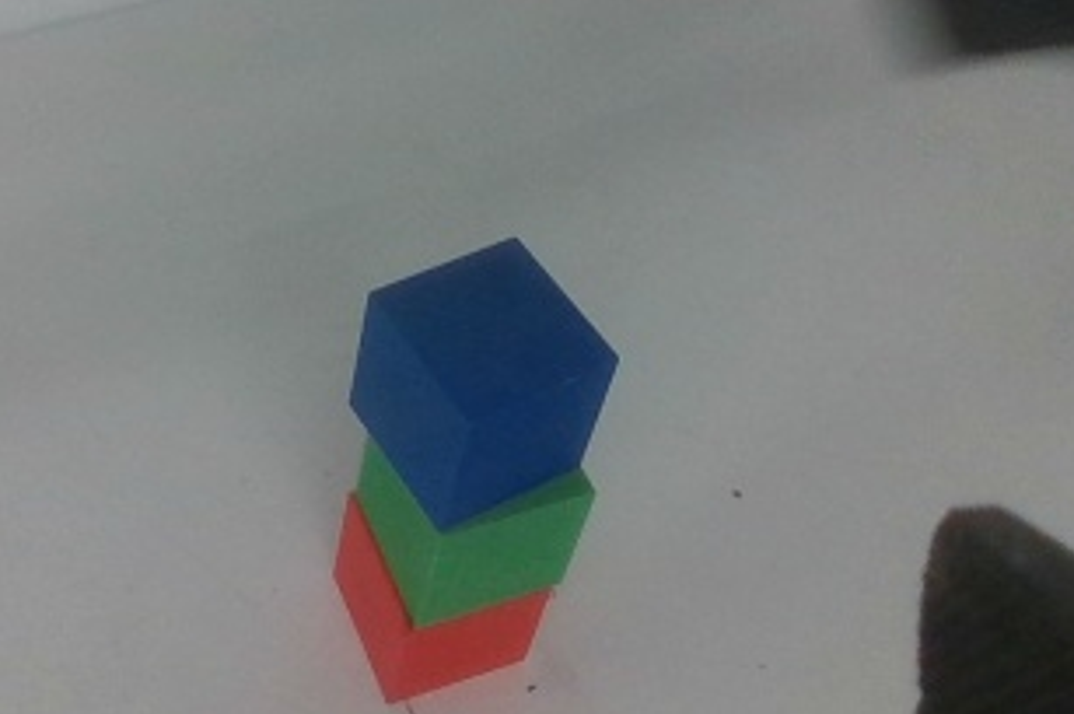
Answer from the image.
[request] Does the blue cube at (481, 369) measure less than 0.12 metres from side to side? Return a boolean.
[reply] True
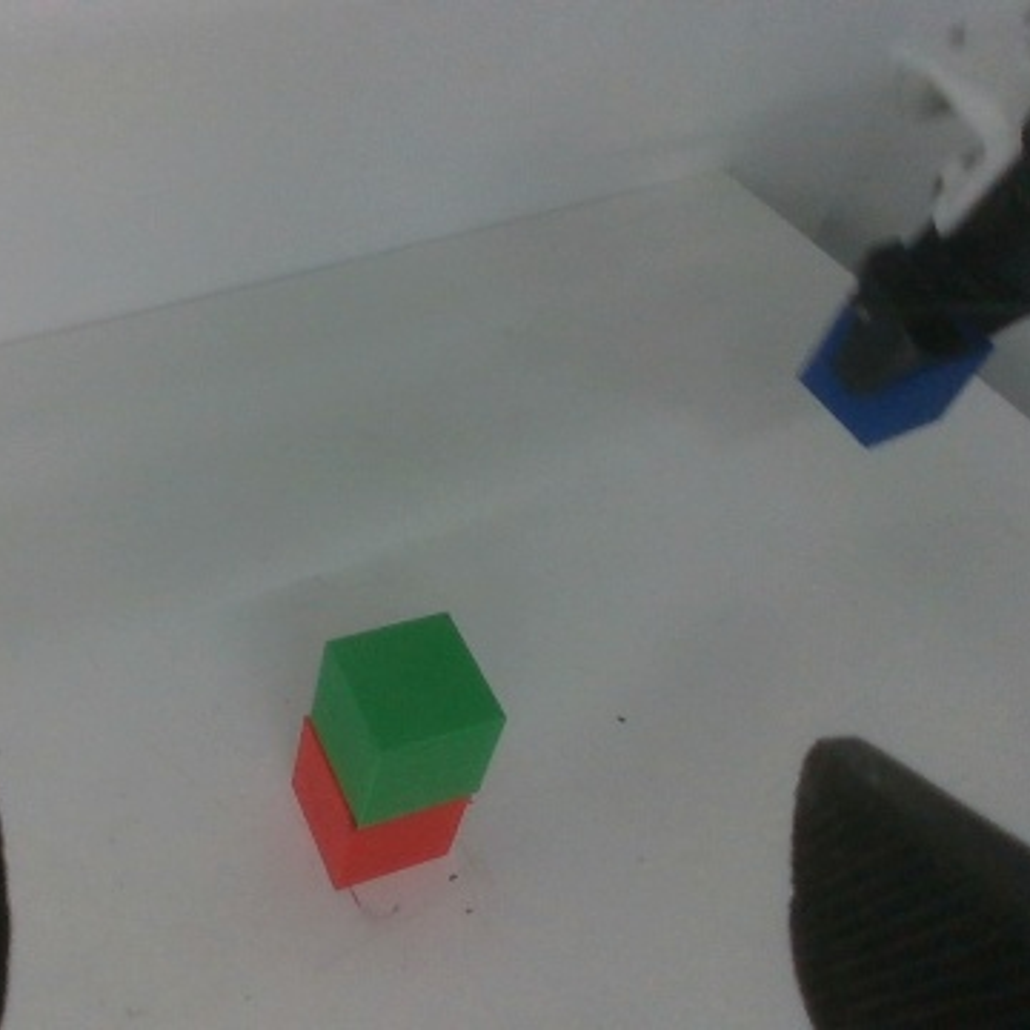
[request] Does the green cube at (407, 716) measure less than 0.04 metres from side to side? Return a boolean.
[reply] False
